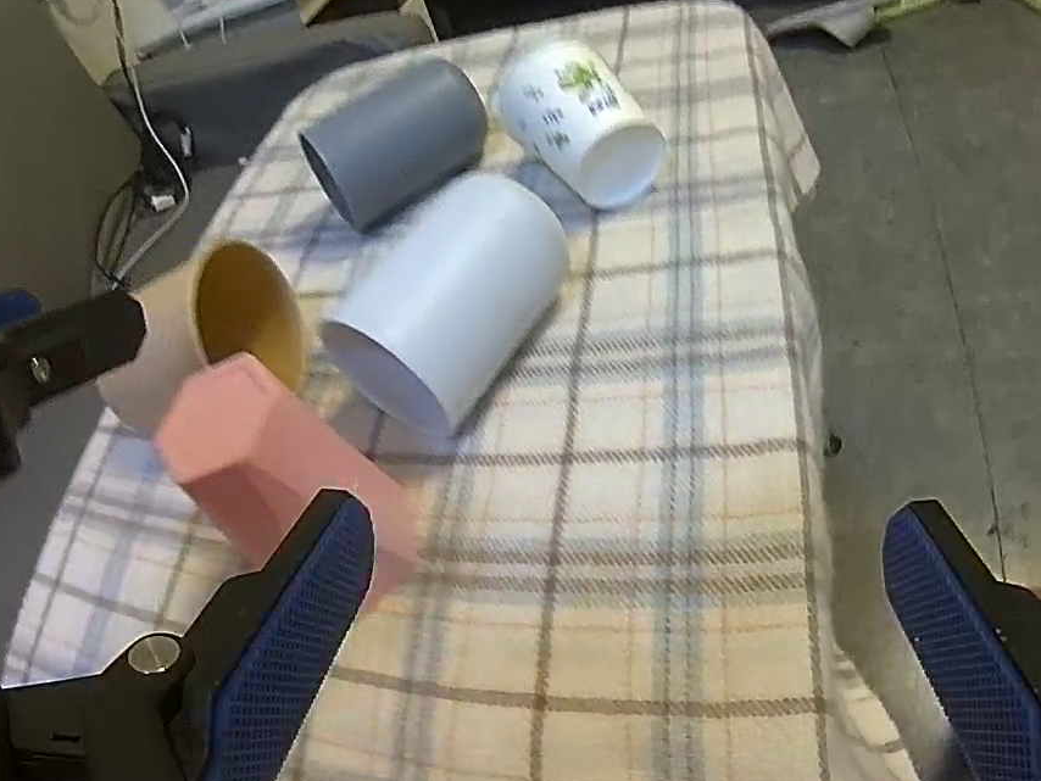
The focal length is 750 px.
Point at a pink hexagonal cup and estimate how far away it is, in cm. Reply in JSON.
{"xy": [241, 440], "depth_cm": 20.7}
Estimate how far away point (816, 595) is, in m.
0.23
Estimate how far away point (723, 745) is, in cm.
20.3
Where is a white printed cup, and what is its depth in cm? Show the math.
Location: (567, 110)
Edges: (547, 164), (619, 83)
Size in pixels = sqrt((619 - 547)^2 + (164 - 83)^2) = 108 px
Actual size: about 5.7 cm
Distance from the camera = focal length * actual size / size in pixels = 750 * 5.7 / 108 = 39.6 cm
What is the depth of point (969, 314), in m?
0.92
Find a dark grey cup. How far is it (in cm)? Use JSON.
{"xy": [377, 154], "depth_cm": 40.2}
